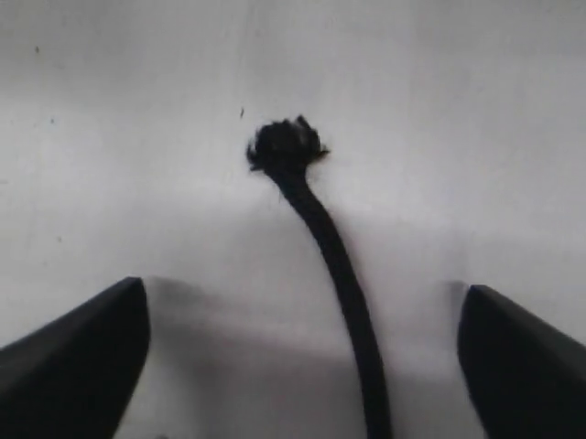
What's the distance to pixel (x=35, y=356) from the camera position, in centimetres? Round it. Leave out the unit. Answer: 8
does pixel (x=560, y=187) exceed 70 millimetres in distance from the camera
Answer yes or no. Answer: Yes
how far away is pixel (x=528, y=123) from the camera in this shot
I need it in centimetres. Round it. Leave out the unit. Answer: 14
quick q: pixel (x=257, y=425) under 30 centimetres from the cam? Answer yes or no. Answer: Yes
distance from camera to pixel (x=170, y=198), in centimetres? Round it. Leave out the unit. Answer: 14
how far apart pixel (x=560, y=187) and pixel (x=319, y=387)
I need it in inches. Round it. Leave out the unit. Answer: 4
